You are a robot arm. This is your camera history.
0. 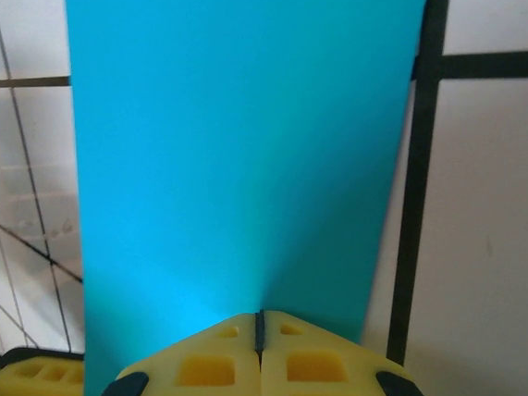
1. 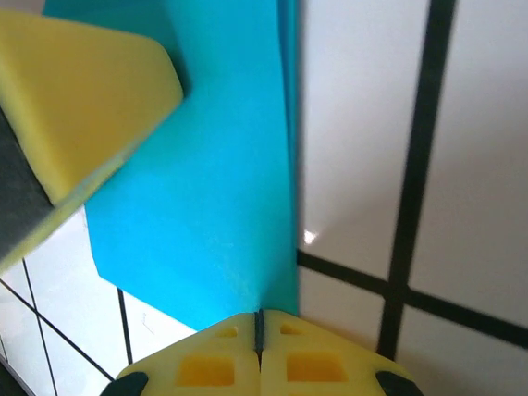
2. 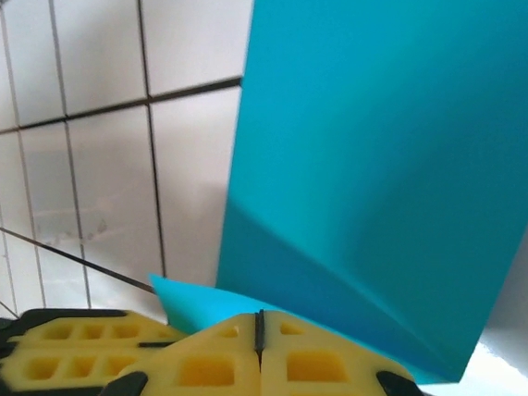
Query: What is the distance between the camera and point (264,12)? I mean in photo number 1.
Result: 7.0 centimetres
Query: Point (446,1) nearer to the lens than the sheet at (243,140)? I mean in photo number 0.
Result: yes
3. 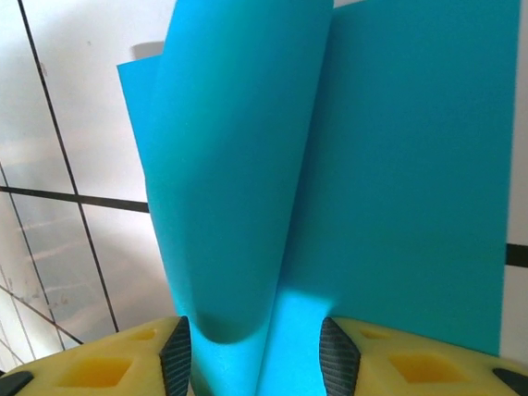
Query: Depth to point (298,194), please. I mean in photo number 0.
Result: 8.4 centimetres
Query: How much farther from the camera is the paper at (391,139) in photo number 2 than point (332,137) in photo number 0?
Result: 2.7 centimetres
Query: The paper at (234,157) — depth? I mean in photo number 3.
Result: 6.3 centimetres
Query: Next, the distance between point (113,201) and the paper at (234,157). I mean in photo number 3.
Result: 9.6 centimetres
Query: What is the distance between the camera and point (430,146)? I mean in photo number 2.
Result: 9.8 centimetres
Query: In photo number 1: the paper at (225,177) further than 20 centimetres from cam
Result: no
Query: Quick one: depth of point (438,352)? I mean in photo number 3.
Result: 7.0 centimetres
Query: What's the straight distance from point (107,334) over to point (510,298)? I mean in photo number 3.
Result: 18.8 centimetres
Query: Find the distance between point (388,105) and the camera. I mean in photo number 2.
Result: 10.3 centimetres
